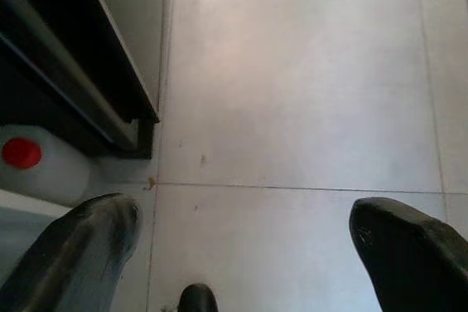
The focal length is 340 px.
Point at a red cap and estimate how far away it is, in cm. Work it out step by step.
Position in the image: (31, 162)
Edge pixels: (18, 169), (25, 138)
Span in pixels = √((25 − 18)² + (169 − 138)²) = 32 px
True span ≈ 4.4 cm
Depth = focal length × true span ÷ span in pixels = 340 × 4.4 ÷ 32 = 46.8 cm
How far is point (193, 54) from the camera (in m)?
0.758
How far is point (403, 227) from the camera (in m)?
0.077
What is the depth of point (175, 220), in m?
0.683
